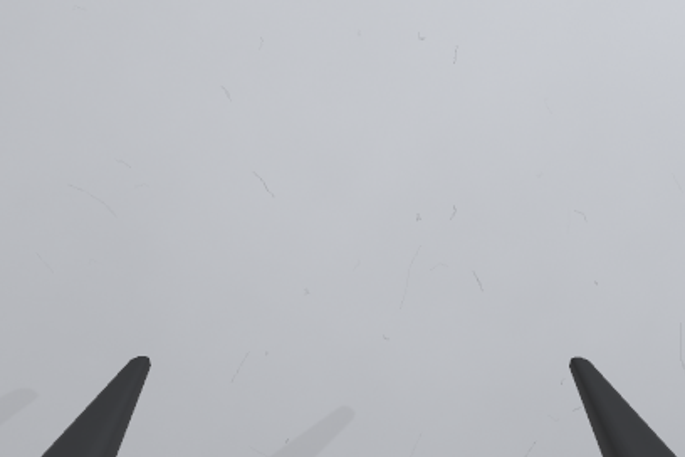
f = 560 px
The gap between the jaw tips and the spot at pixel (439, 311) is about 3.8 cm.
